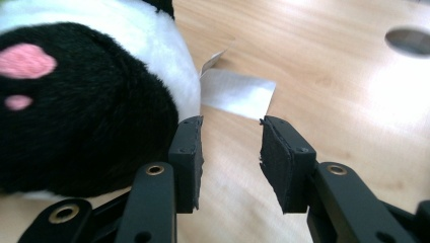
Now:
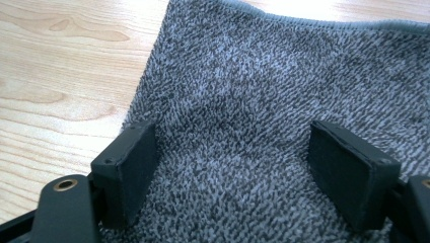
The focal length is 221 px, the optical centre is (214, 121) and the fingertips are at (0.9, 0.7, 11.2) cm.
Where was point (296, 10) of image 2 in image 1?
out of view
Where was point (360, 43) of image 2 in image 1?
out of view
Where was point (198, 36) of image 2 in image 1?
out of view
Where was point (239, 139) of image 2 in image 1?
out of view
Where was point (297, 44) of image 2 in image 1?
out of view
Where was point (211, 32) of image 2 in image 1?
out of view
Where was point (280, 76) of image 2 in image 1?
out of view
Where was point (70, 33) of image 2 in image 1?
[335, 93]
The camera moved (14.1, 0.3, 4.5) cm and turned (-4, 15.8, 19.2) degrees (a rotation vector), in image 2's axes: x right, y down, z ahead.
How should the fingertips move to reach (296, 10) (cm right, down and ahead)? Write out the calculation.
Same point in image 1: out of view, so can't triangulate
Depth ≈ 17.1 cm
Right of the camera = (x - centre x) * depth / focal length = (296 - 214) * 17.1 / 221 = 6.3 cm
Down from the camera = (y - centre y) * depth / focal length = (10 - 121) * 17.1 / 221 = -8.6 cm
From the fingertips = (right, down, depth) - fingertips = (6.3, -8.6, 17.1) - (0.9, 0.7, 11.2) = (5.4, -9.3, 5.9) cm
Between the fingers? no
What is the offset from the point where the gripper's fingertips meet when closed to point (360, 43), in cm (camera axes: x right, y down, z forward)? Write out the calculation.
Same point in image 1: out of view, so can't triangulate
Depth ≈ 11.1 cm
Right of the camera = (x - centre x) * depth / focal length = (360 - 214) * 11.1 / 221 = 7.3 cm
Down from the camera = (y - centre y) * depth / focal length = (43 - 121) * 11.1 / 221 = -3.9 cm
From the fingertips = (right, down, depth) - fingertips = (7.3, -3.9, 11.1) - (0.9, 0.7, 11.2) = (6.4, -4.6, -0.1) cm
Between the fingers? no
